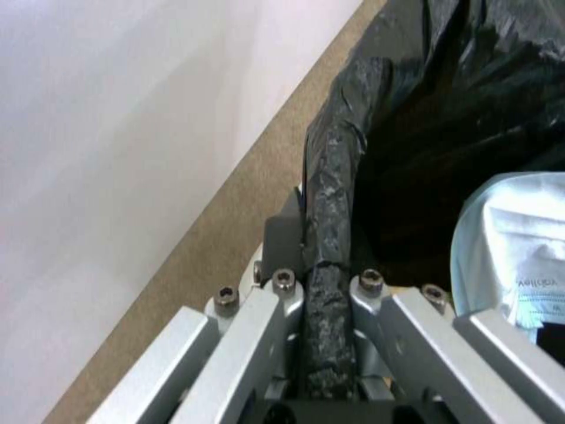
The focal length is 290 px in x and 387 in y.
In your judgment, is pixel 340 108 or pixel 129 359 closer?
pixel 340 108

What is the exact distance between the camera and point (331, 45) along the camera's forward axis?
703 mm

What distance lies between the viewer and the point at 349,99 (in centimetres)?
13.2

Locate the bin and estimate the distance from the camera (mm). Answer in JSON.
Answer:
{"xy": [335, 176], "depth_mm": 117}

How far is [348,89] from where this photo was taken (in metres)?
0.134

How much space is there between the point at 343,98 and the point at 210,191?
422 mm

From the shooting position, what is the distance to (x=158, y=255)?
48.2 cm

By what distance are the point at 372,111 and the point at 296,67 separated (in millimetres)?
485

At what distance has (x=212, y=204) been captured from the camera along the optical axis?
52.0cm

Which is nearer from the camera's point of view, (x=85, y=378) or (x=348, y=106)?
(x=348, y=106)

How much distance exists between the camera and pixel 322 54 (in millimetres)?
686

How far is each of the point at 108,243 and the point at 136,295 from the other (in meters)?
0.111

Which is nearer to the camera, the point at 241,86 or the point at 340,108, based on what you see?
the point at 340,108

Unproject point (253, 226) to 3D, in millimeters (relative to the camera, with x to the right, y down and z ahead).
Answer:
(-50, 19, 521)

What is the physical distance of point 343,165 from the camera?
120mm

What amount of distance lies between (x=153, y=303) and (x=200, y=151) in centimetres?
20.5

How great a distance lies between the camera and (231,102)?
0.471 meters

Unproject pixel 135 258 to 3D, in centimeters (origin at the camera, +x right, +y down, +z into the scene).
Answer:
(-22.7, 5.4, 44.8)
